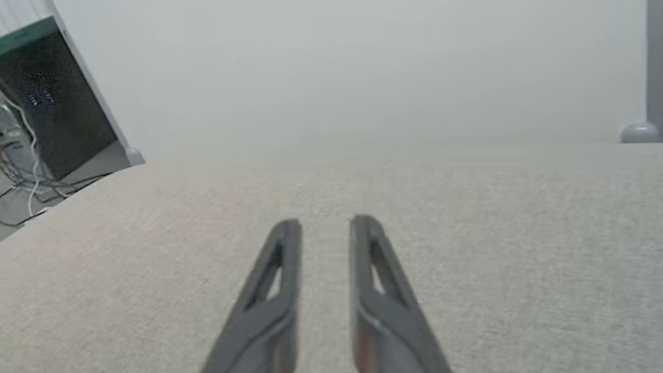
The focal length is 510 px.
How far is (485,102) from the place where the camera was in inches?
27.27

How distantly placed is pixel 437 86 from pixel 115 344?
0.55m

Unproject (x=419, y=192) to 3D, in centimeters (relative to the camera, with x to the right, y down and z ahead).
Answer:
(6.2, 0.4, 36.8)

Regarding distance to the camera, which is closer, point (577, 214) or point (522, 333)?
point (522, 333)

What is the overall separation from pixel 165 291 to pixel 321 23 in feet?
1.69

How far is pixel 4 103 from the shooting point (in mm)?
1425

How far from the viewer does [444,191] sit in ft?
1.19

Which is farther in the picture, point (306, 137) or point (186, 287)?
point (306, 137)

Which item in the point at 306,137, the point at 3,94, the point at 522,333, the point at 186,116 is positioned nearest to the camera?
the point at 522,333

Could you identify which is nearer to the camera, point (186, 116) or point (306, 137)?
point (306, 137)

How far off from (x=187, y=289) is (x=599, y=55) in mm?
533

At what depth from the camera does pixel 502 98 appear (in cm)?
67.9

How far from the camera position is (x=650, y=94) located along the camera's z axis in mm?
598

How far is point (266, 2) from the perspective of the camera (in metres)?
0.77

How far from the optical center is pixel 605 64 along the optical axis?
1.969ft

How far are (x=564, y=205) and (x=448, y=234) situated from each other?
7.1 centimetres

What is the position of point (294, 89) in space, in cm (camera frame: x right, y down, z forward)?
(-6.3, -16.0, 83.3)

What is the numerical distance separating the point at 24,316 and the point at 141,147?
2.586 feet

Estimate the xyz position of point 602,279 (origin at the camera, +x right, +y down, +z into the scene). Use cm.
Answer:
(12.9, 4.5, 24.5)

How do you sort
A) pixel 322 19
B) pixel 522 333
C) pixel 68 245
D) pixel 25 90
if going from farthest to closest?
pixel 25 90
pixel 322 19
pixel 68 245
pixel 522 333

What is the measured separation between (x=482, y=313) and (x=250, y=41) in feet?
2.23

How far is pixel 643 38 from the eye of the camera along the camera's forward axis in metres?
0.57

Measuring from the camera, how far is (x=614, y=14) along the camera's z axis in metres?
0.57
